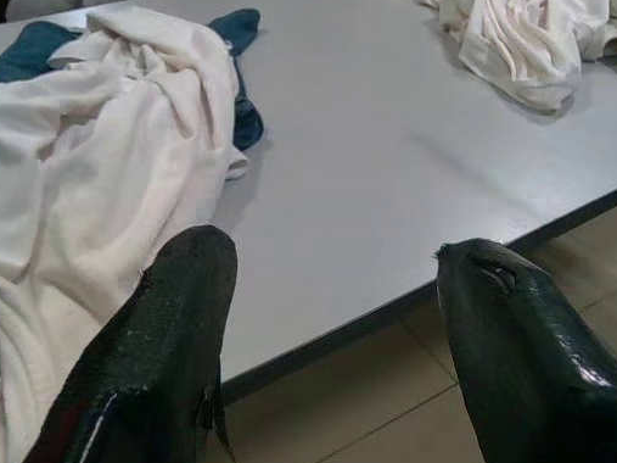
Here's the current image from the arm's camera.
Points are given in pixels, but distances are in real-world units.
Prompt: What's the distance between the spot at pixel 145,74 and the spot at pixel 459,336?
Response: around 0.360 metres

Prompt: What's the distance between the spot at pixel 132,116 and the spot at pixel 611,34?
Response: around 0.411 metres

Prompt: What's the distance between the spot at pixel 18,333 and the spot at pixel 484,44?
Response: around 0.412 metres

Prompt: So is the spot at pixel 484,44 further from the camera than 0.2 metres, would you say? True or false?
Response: true

